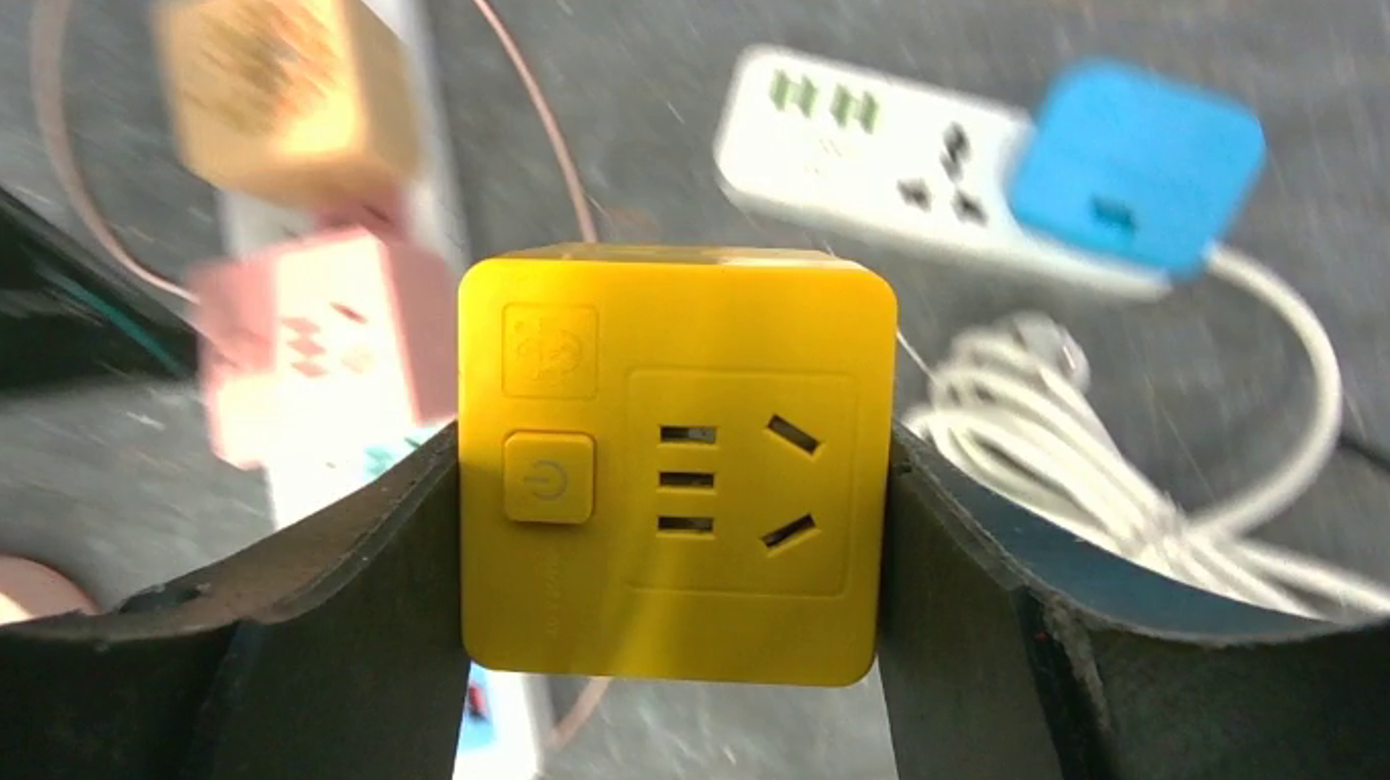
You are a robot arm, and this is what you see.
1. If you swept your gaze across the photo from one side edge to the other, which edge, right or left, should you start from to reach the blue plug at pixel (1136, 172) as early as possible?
Right
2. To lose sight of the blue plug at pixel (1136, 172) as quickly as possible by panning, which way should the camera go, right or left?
Left
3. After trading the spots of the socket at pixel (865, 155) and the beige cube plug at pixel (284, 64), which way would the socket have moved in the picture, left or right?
Left
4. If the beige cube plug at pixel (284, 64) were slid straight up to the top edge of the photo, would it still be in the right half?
No
